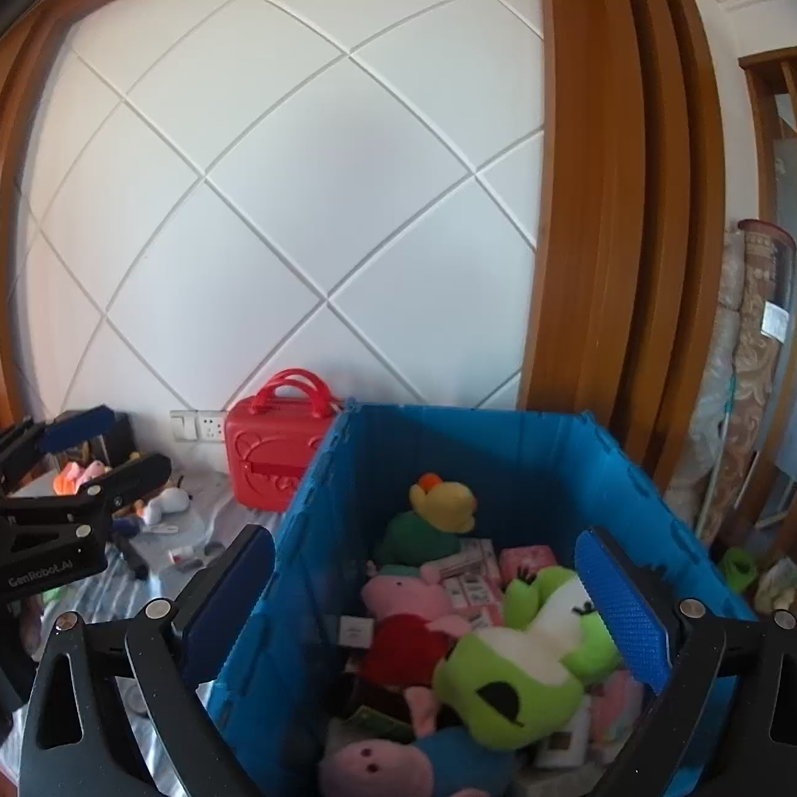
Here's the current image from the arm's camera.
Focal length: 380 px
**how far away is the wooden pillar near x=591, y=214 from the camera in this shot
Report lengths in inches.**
24.7 in

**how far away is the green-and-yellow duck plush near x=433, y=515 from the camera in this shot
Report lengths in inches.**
22.8 in

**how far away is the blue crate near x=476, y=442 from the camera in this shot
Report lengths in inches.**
24.3 in

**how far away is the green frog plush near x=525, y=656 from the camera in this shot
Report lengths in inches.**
9.7 in

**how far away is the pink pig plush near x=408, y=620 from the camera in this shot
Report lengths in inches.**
15.4 in

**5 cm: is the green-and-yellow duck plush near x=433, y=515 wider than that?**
yes

